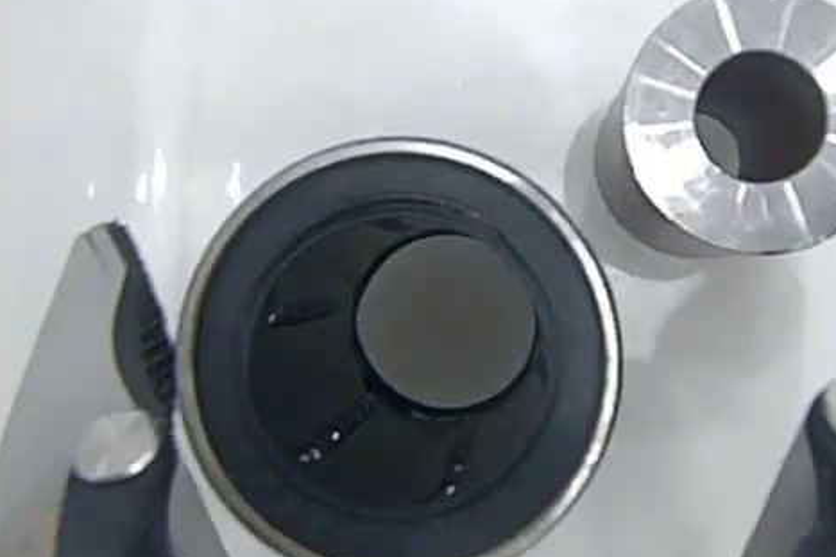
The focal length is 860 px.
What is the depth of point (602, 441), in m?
0.096
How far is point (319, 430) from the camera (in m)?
0.104
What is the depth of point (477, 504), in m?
0.097
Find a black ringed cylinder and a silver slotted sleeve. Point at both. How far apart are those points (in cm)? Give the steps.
Black ringed cylinder: pixel (303, 384), depth ≈ 10.5 cm
Silver slotted sleeve: pixel (666, 135), depth ≈ 11.9 cm
Difference across the image ≈ 5.6 cm
Depth difference = 11.9 − 10.5 = 1.4 cm
Total distance = √(difference across the image² + depth difference²) = √(5.6² + 1.4²) = 5.8 cm
